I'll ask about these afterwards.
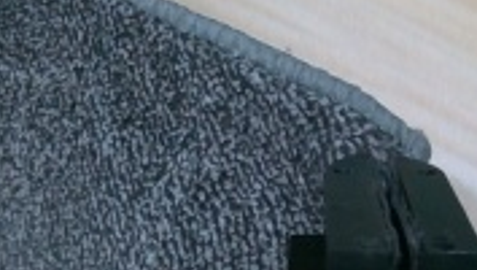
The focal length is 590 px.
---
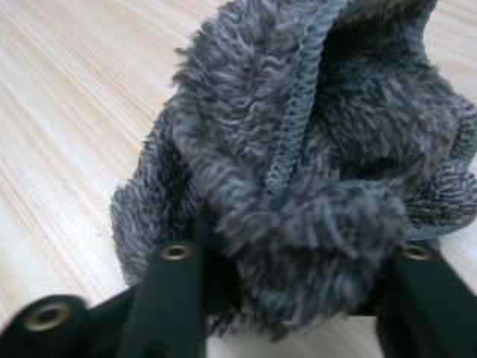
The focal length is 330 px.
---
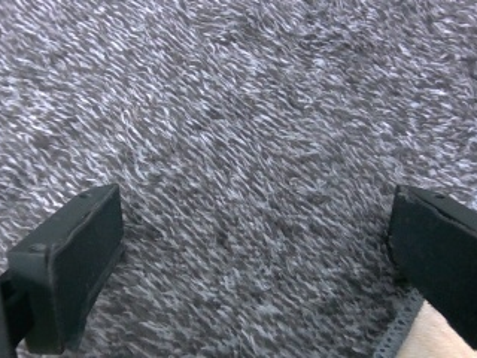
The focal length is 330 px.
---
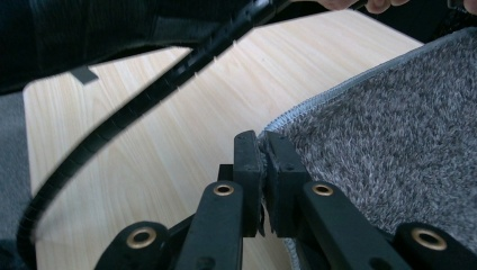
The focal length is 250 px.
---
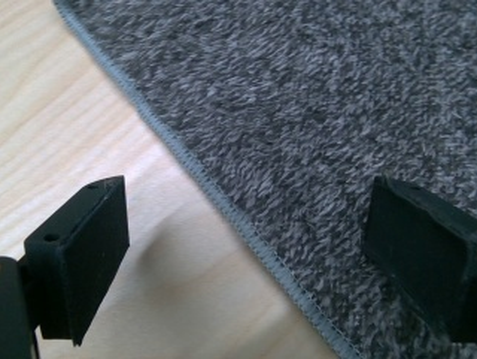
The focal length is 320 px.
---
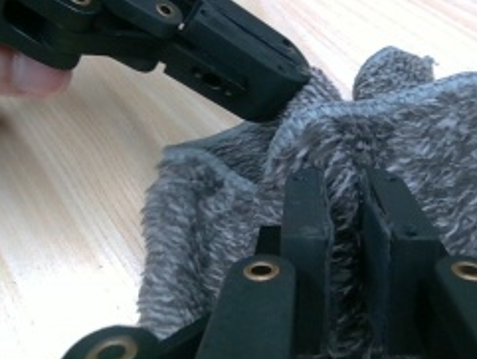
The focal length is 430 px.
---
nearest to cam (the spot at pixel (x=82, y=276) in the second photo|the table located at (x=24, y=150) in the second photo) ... The spot at pixel (x=82, y=276) in the second photo.
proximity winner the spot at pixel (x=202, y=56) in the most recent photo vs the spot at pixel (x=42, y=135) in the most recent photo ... The spot at pixel (x=202, y=56) in the most recent photo.
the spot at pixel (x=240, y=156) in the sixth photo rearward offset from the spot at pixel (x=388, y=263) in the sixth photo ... 3.4 in.
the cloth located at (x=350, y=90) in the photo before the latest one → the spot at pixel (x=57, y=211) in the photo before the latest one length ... 3.8 in.
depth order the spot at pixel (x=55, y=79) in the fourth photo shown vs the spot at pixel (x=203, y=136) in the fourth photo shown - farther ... The spot at pixel (x=55, y=79) in the fourth photo shown.
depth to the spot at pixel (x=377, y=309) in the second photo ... 2.9 in.
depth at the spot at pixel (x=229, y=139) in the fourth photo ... 10.3 in.
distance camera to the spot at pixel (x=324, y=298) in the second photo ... 2.7 in.
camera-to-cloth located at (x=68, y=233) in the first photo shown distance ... 6.4 in.
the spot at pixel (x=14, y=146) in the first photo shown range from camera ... 6.9 in.
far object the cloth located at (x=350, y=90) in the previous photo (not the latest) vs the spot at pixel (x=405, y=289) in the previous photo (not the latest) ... The cloth located at (x=350, y=90) in the previous photo (not the latest).
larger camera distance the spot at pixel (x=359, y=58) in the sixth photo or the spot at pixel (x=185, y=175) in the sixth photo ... The spot at pixel (x=359, y=58) in the sixth photo.
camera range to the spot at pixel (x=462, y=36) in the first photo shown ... 7.0 in.
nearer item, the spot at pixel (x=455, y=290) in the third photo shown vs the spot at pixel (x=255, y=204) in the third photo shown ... The spot at pixel (x=455, y=290) in the third photo shown.
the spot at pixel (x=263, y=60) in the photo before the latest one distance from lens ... 4.8 in.
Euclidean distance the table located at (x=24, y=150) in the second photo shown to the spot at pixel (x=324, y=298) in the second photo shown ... 6.5 in.
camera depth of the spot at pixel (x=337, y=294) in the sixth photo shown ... 3.6 in.
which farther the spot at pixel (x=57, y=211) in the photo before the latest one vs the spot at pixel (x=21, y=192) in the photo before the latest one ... The spot at pixel (x=21, y=192) in the photo before the latest one.
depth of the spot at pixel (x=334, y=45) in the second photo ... 3.4 in.
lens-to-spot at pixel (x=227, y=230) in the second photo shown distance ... 2.8 in.
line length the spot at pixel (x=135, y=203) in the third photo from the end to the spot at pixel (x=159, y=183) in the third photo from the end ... 1.0 in.
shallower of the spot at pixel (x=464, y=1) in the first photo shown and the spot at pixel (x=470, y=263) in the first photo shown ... The spot at pixel (x=470, y=263) in the first photo shown.
